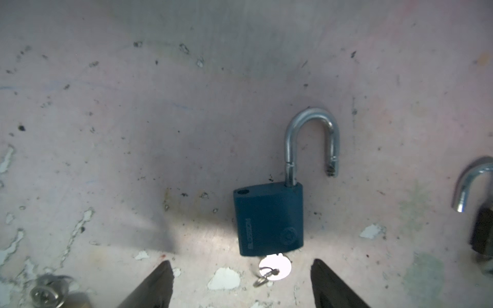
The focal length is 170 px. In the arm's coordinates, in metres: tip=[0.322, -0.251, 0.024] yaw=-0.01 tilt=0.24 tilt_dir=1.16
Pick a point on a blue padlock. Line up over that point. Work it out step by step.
Blue padlock: pixel (267, 204)
Spot straight below the gripper: (235, 247)
Gap right in the picture ~ 0.016 m
Gap up in the picture ~ 0.033 m
Picture right, in the arm's axes = (cos(yaw), sin(yaw)) = (cos(-0.01), sin(-0.01)) = (1.000, -0.010)
Picture up, in the arm's axes = (-sin(yaw), cos(yaw)) = (0.010, 1.000)
Move = gap right * picture right + gap up * picture up = 0.016 * (1.000, -0.010) + 0.033 * (0.010, 1.000) = (0.016, 0.033) m
Target = tip + move = (0.322, -0.251) + (0.016, 0.033) = (0.338, -0.218) m
Distance to move = sqrt(0.016**2 + 0.033**2) = 0.037 m
Already lined up (within 0.02 m)? 0.037 >= 0.02, so no
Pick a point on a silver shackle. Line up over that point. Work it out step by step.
Silver shackle: pixel (312, 113)
Spot straight below the gripper: (235, 247)
Gap right in the picture ~ 0.042 m
Gap up in the picture ~ 0.076 m
Picture right, in the arm's axes = (cos(yaw), sin(yaw)) = (cos(-0.01), sin(-0.01)) = (1.000, -0.010)
Picture up, in the arm's axes = (-sin(yaw), cos(yaw)) = (0.010, 1.000)
Move = gap right * picture right + gap up * picture up = 0.042 * (1.000, -0.010) + 0.076 * (0.010, 1.000) = (0.043, 0.076) m
Target = tip + move = (0.322, -0.251) + (0.043, 0.076) = (0.365, -0.175) m
Distance to move = sqrt(0.043**2 + 0.076**2) = 0.087 m
Already lined up (within 0.02 m)? 0.087 >= 0.02, so no
